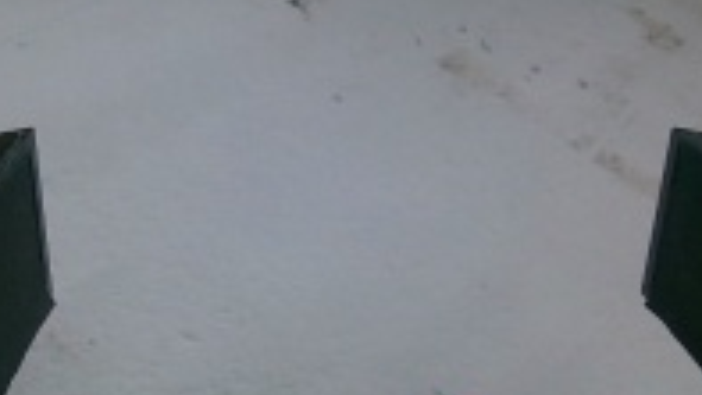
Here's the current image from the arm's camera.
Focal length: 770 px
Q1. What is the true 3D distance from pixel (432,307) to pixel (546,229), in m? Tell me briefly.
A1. Approximately 0.039m.

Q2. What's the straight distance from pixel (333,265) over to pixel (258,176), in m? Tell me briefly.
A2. They're about 0.031m apart.

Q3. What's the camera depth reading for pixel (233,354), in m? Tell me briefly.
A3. I'd estimate 0.154m.

